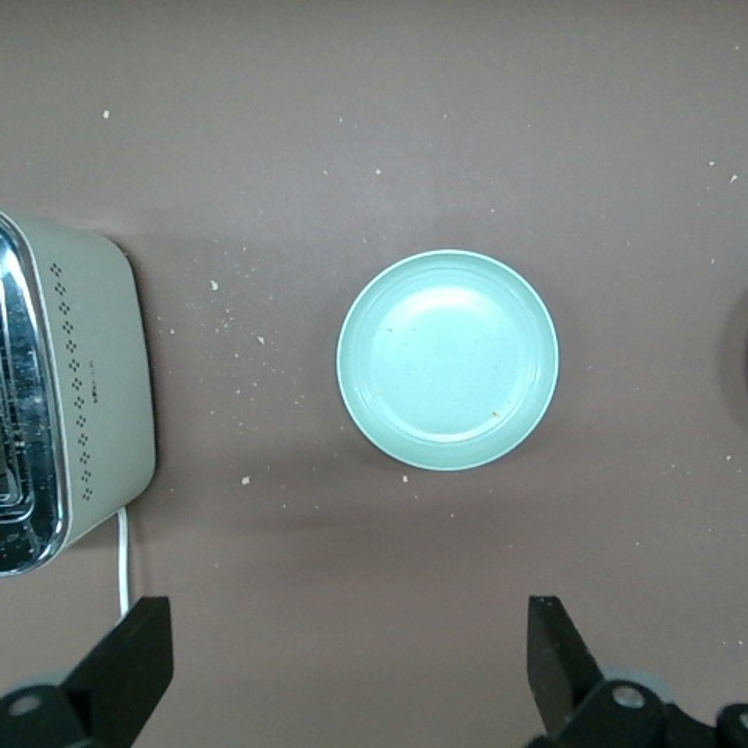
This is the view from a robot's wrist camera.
How much should the claw move across and up or down to aim at the toaster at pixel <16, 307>, in meters? 0.223 m left and 0.089 m up.
where's the blue plate at pixel <449, 342> from the tool tip, lateral vertical and depth
Answer in meters. It's 0.064 m right, 0.063 m up and 0.399 m forward.
How far should the end effector advance along its axis to be level with the toaster, in meters? 0.218 m ahead.
